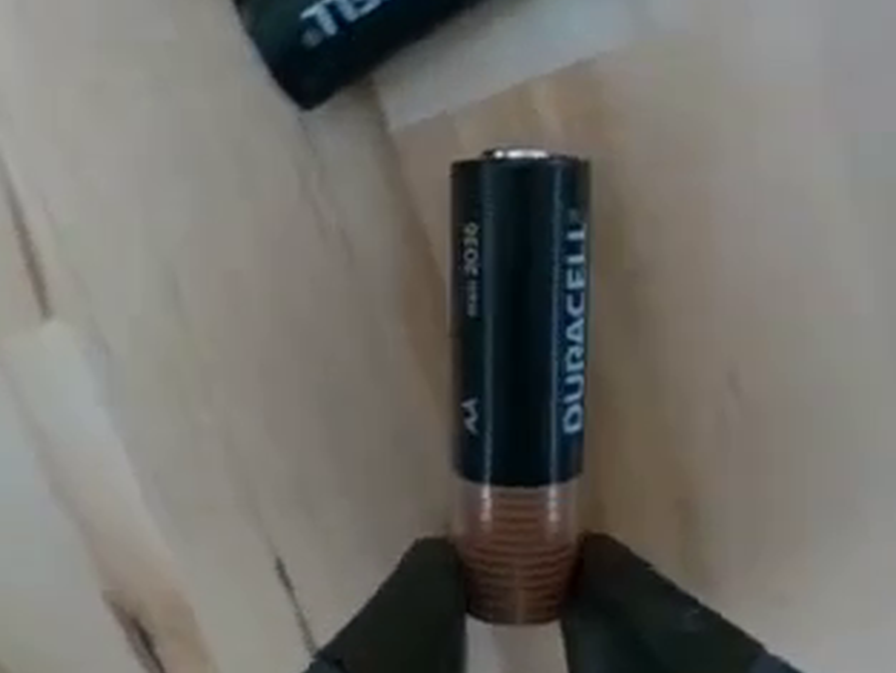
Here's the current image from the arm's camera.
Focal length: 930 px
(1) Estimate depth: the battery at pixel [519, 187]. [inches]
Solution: 2.9
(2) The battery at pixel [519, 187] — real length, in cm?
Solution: 4.2
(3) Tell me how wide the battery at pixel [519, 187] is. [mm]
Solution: 11
